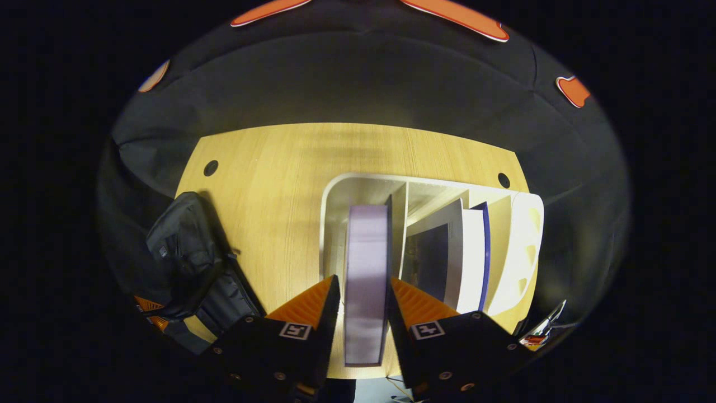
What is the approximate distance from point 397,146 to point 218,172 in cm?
48.7

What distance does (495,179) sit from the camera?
41.1cm

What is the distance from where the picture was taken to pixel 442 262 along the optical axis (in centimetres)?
14.7

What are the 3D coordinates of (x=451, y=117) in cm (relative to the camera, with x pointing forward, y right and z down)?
(32.4, 20.9, -22.9)

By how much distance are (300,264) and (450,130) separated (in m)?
0.507

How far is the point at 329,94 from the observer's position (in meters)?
0.293

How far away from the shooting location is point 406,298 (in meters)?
0.107

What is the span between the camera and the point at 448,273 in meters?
0.131

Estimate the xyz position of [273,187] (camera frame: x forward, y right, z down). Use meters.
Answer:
(0.372, -0.195, -0.050)

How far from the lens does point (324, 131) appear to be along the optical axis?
16.67 inches

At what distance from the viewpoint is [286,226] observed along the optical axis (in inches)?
13.71

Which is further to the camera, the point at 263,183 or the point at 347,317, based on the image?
the point at 263,183

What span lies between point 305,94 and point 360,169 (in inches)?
8.89

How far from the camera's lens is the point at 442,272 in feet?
0.465

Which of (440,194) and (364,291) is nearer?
(364,291)

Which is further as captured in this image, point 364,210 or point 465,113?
point 465,113

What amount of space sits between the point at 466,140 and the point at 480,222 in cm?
45.3

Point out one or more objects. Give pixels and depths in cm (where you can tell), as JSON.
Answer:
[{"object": "wooden table", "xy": [268, 168], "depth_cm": 38.6}, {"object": "cream bookshelf", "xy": [335, 193]}, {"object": "pale book", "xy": [366, 280], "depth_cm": 12.9}, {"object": "black schoolbag", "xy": [184, 240]}]
